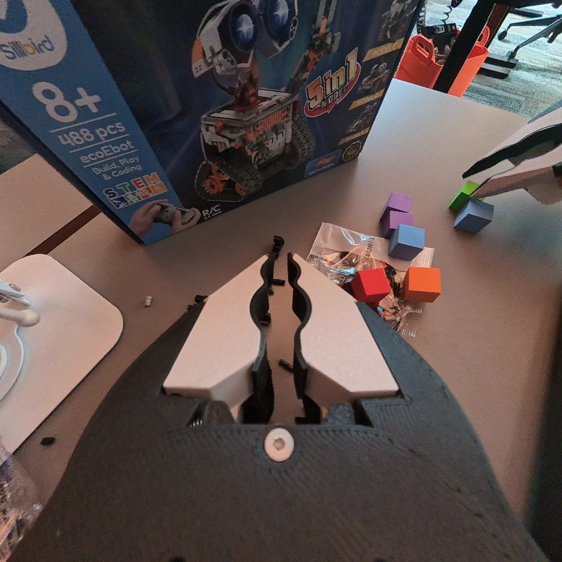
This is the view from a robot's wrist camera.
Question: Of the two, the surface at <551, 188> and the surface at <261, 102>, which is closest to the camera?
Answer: the surface at <261, 102>

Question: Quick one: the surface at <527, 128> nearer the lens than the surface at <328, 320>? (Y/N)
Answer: N

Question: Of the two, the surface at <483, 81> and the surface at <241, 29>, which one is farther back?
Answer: the surface at <483, 81>

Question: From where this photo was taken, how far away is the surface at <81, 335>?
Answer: 23.0 cm

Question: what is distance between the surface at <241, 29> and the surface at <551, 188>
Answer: 31.9 cm

